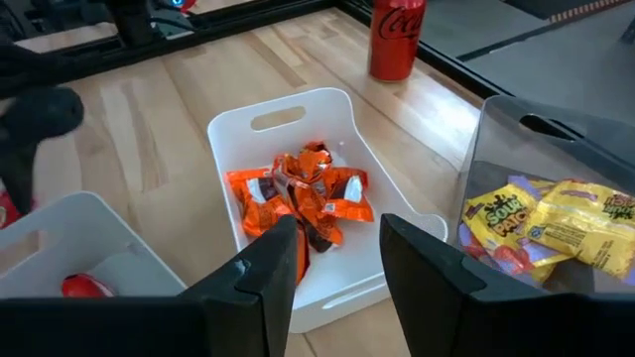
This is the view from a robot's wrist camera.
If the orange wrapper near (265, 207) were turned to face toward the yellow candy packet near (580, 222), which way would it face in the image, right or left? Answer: right
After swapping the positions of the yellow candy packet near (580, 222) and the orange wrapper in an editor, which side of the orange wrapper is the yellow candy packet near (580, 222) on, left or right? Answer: left
